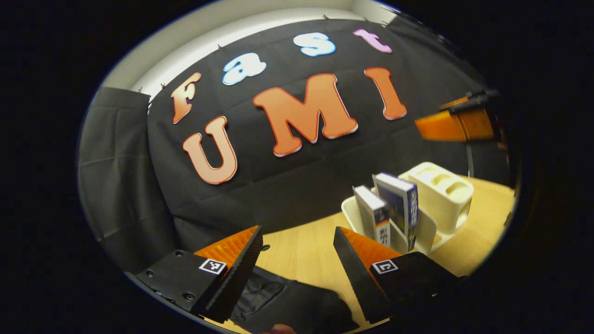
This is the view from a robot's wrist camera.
Q1. Along the viewing direction, how far away is pixel (347,253) in cm? Tell me briefly.
A1. Looks like 10.5 centimetres.

Q2. Which is the closer of the two, pixel (190,235) or pixel (394,82)? Tell me briefly.
A2. Pixel (394,82).

Q3. At which pixel can you see the wooden table, and how far away, in cm?
A3. (301,250), 50.8 centimetres

